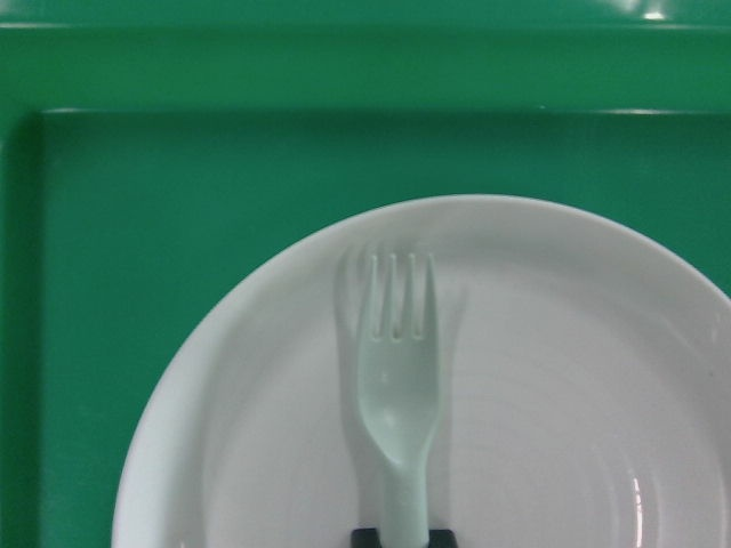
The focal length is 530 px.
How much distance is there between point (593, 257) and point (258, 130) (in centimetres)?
10.3

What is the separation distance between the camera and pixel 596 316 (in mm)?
151

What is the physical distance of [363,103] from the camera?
0.156 metres

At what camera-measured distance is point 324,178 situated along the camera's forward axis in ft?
0.522

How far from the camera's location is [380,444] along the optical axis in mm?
147

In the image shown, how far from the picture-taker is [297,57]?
0.138 metres

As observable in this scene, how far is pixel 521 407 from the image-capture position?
5.91 inches

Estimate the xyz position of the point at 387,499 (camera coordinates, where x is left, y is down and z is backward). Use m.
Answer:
(-0.006, 0.061, -0.145)

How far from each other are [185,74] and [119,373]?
8.8 cm

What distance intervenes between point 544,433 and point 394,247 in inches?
2.66

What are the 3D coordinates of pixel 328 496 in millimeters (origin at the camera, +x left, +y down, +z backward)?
(10, 61, -148)

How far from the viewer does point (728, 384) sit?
14.3 cm

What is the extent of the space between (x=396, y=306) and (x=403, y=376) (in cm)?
2.0

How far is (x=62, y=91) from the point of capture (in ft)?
0.492

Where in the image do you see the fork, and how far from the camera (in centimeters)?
[396,378], 14.9 centimeters
